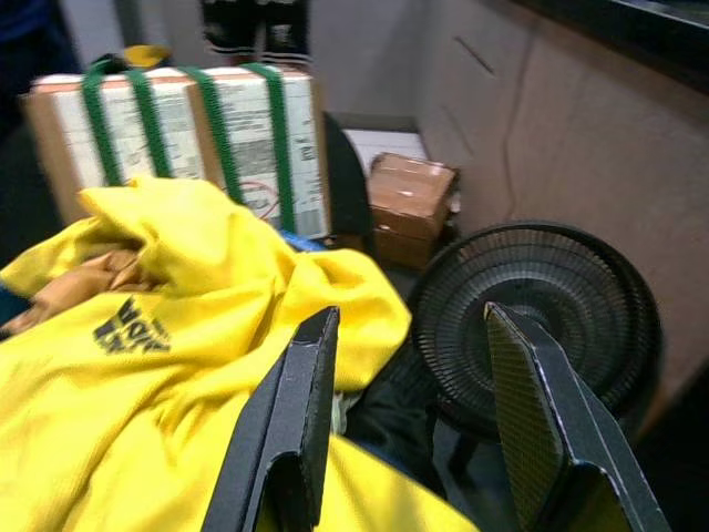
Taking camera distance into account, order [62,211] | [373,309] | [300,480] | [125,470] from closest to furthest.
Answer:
[300,480], [125,470], [373,309], [62,211]

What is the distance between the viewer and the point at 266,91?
432 mm

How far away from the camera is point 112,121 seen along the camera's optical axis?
0.392 m

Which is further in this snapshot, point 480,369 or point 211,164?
point 480,369

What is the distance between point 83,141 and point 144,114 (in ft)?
0.181

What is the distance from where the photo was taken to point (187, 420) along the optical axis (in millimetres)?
214

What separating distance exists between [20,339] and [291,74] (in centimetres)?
32.2

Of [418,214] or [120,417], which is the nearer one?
[120,417]

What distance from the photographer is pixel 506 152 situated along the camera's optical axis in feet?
3.340

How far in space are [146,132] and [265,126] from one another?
0.107 meters

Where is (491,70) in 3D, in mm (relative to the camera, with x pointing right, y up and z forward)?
(328, 481, 1111)

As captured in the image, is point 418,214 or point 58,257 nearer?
point 58,257

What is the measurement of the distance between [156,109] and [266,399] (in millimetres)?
403

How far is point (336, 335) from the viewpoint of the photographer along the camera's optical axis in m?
0.101

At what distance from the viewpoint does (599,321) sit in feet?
1.938

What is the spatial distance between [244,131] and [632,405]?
1.896 feet

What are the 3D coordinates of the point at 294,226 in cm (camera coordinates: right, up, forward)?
(-6.7, 4.1, 47.7)

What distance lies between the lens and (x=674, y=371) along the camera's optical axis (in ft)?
1.870

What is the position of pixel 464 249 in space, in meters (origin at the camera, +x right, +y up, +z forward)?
(0.142, 0.021, 0.605)

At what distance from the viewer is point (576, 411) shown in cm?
7.1

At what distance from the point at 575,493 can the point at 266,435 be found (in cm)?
4.7

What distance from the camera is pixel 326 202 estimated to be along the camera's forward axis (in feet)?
1.590

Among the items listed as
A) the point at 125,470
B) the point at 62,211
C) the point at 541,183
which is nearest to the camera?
the point at 125,470
